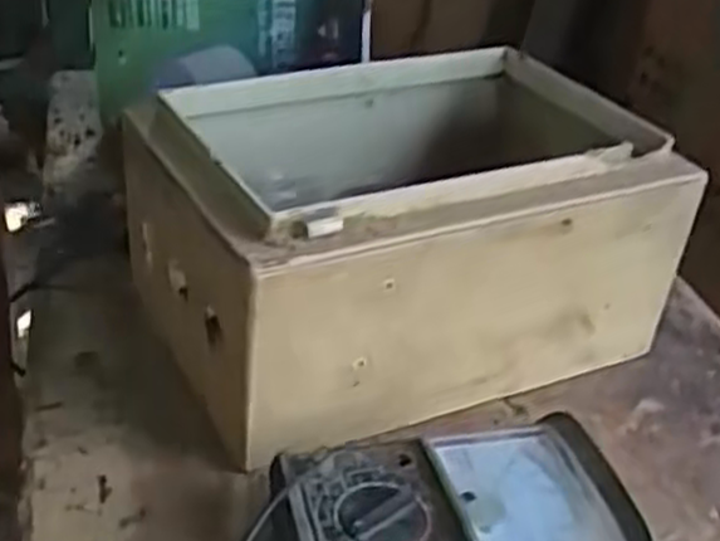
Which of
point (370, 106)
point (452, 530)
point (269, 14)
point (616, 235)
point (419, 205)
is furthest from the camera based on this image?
point (269, 14)

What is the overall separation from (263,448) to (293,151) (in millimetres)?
235

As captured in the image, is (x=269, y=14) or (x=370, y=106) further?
(x=269, y=14)

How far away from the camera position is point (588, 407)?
625mm

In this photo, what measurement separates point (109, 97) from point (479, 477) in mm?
583

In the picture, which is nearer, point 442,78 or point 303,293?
point 303,293

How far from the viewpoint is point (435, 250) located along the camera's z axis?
523 mm

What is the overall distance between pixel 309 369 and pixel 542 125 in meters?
0.328

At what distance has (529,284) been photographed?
1.892ft

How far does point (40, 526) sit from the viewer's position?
1.640 ft

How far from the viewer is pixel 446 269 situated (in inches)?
21.05

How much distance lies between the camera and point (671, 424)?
0.621 meters

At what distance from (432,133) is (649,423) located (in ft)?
0.845

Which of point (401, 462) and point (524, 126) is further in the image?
point (524, 126)

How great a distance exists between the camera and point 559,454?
51.1cm

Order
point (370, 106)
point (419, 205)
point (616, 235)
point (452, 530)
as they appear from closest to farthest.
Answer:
1. point (452, 530)
2. point (419, 205)
3. point (616, 235)
4. point (370, 106)

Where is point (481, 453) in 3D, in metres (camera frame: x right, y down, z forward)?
(0.063, 0.095, 0.517)

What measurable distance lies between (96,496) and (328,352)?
14.7cm

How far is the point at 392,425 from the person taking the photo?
58.0cm

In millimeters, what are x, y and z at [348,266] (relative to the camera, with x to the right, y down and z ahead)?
(-6, -2, 495)

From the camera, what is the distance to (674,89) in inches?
61.37

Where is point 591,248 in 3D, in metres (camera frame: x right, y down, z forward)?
(0.134, -0.013, 0.586)

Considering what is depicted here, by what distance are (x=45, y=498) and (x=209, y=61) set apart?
1.445 feet
